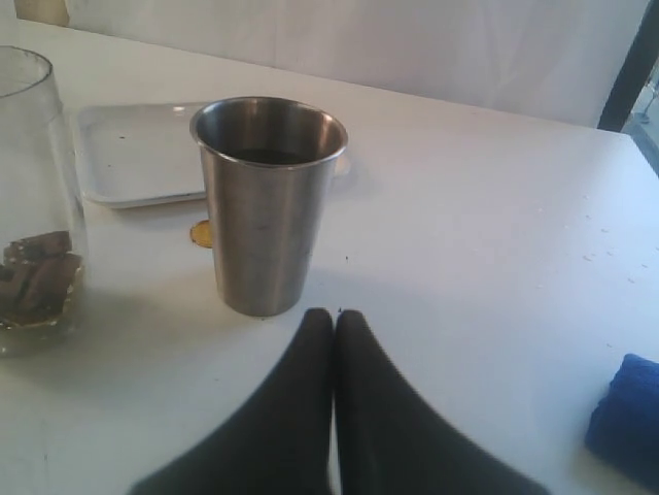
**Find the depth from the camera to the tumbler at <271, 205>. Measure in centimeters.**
Estimated at 26.8 cm.

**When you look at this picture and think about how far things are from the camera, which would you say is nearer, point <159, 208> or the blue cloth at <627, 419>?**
The blue cloth at <627, 419> is nearer.

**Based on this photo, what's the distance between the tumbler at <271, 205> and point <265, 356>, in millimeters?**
Close to 106 mm.

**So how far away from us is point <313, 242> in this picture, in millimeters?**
Around 325 mm.

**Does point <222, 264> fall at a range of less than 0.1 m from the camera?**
No.

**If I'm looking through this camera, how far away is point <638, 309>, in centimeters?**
39.8 cm or so.

